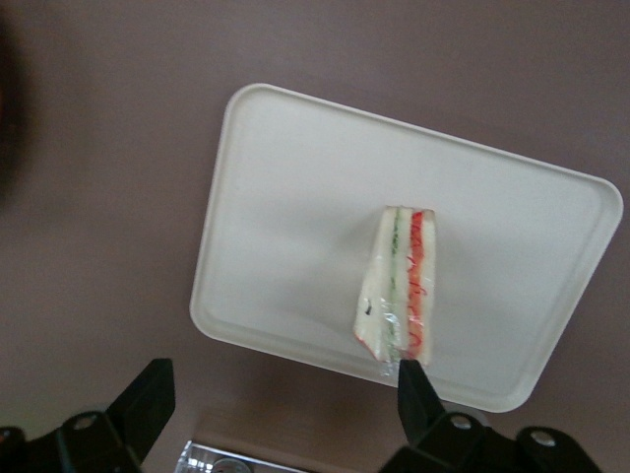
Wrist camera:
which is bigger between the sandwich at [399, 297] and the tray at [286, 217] The bigger one is the tray.
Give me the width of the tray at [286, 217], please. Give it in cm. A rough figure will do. I'd put it at 27 centimeters.
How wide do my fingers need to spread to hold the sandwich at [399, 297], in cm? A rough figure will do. About 7 centimeters.
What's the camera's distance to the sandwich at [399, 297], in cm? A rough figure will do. Somewhere near 35 centimeters.
